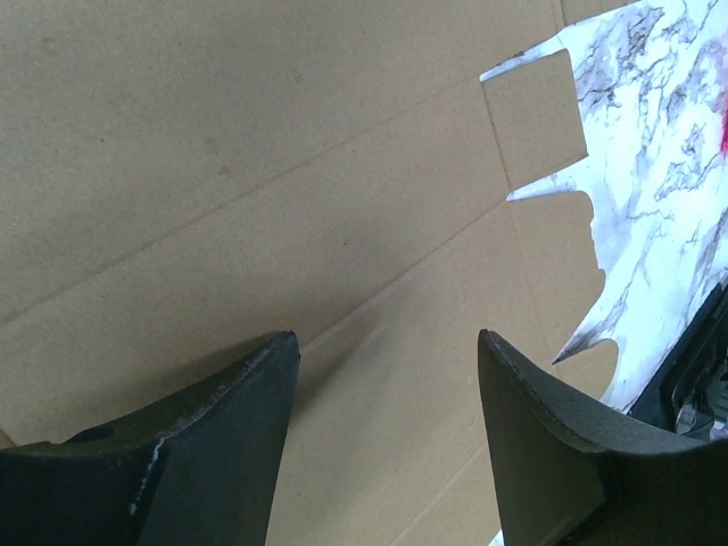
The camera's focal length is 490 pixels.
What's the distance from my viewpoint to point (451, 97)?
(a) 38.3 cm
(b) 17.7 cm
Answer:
(b)
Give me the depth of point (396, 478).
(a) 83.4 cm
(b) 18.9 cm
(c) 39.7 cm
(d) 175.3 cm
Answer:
(b)
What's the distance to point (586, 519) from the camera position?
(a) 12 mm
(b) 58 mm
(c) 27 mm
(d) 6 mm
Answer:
(b)
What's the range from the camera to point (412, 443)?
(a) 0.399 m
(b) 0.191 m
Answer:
(b)
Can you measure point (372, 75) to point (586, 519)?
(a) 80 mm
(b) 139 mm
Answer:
(b)
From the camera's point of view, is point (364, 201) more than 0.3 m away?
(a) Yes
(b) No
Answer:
(b)
